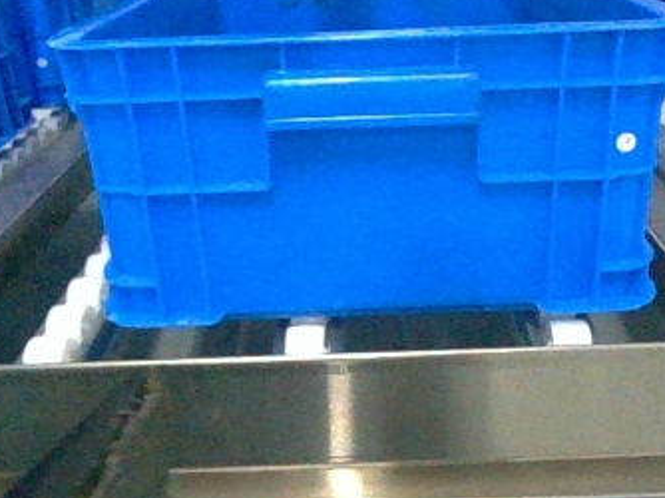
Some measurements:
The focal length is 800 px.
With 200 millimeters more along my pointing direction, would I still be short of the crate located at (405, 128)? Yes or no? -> yes
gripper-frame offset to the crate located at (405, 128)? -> right by 7 millimeters, then down by 90 millimeters, then forward by 296 millimeters
